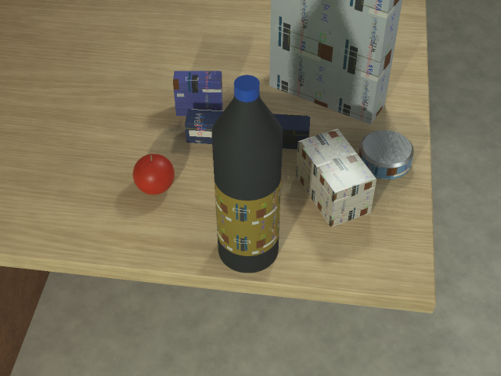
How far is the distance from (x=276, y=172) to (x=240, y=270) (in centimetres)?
18.8

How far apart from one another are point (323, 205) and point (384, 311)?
2.992 ft

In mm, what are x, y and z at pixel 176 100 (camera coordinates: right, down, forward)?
(-124, -146, 1288)

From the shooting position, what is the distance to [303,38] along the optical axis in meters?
1.25

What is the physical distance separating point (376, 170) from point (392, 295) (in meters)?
0.22

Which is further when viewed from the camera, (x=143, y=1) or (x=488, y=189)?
(x=488, y=189)

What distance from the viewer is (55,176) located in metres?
1.22

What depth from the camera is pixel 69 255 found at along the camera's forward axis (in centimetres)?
111.3

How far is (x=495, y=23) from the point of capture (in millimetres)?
2818

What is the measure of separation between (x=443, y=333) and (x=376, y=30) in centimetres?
101.9

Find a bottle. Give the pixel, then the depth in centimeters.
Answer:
[247, 179], 94.8 centimeters

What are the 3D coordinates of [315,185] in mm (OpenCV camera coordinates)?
(97, -4, 1152)

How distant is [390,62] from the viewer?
125.3cm

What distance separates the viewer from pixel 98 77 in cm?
138.4

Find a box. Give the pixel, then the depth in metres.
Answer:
(335, 177), 1.111 metres

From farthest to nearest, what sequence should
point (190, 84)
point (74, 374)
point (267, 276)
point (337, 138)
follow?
point (74, 374) → point (190, 84) → point (337, 138) → point (267, 276)

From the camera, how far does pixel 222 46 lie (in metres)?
1.45

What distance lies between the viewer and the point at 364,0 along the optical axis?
1140 millimetres

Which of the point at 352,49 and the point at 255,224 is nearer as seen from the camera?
the point at 255,224
